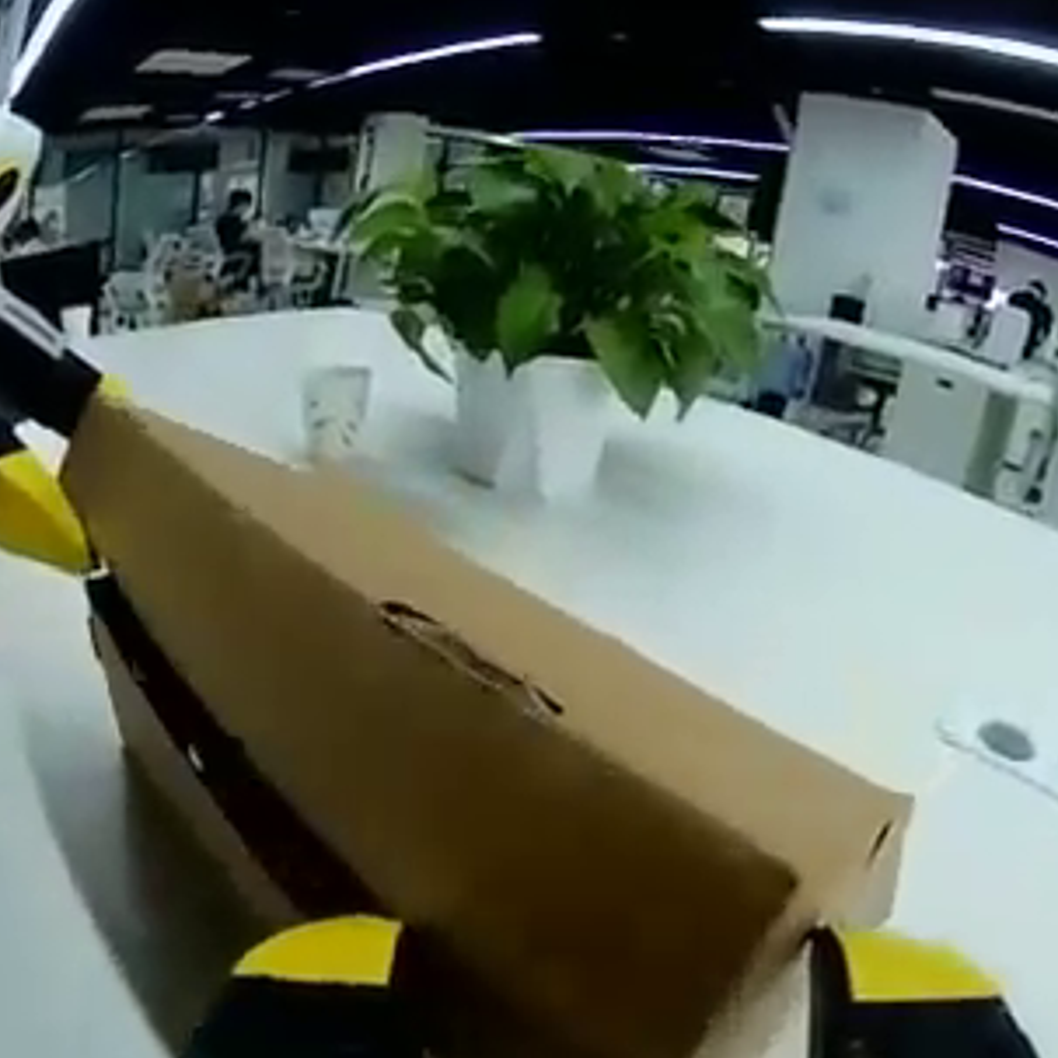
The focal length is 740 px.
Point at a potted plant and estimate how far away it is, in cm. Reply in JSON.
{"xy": [584, 284], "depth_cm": 54.4}
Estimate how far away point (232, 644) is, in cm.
13.7
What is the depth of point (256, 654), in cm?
13.3
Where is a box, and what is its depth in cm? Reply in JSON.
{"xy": [382, 731], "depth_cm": 11.6}
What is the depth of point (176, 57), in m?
4.020
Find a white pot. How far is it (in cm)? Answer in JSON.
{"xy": [535, 424], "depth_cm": 61.6}
